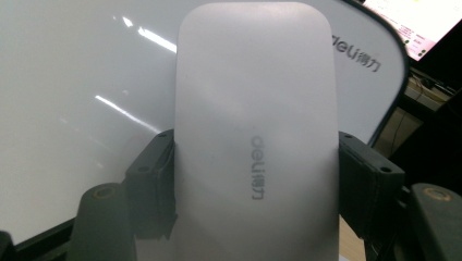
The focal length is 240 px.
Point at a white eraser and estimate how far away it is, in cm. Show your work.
Position in the image: (257, 131)
Edges: (174, 131), (337, 131)
Size in the image = 337 - 174 = 163 px
Actual size ≈ 5.9 cm
Distance from the camera = focal length · actual size / size in the image = 240 · 5.9 / 163 = 8.7 cm
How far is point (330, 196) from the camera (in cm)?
8.4
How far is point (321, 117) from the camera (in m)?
0.09
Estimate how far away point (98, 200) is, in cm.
6.1
